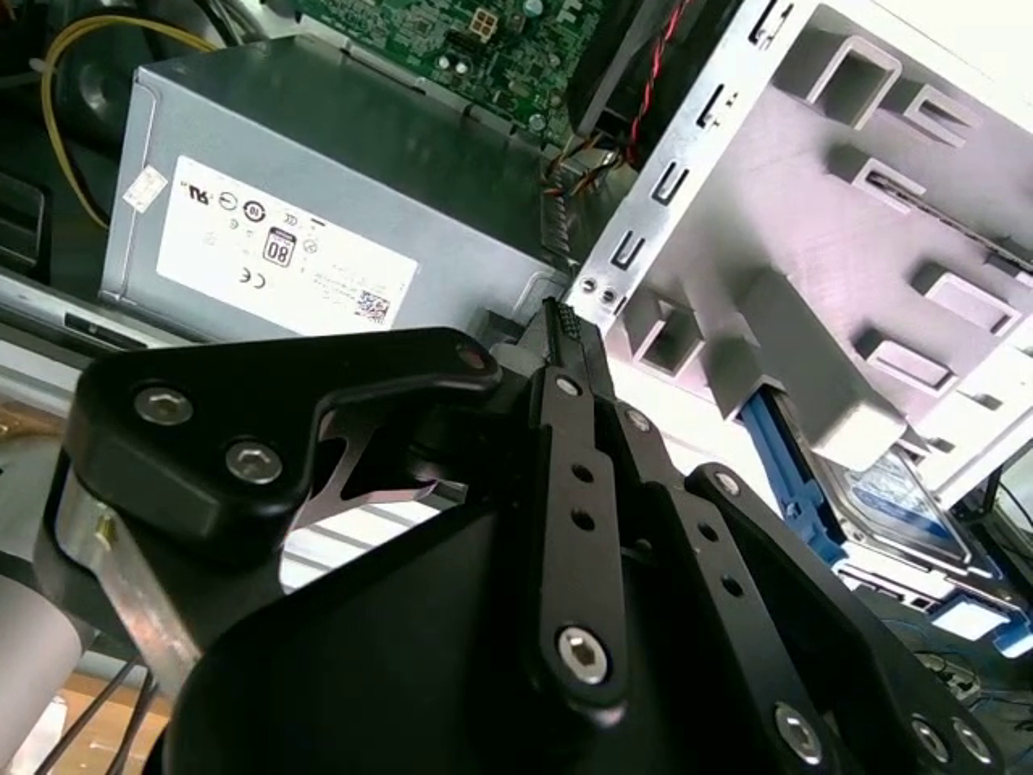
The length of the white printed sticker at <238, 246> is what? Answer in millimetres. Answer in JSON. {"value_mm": 77}
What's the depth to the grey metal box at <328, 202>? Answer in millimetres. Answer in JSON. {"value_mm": 195}
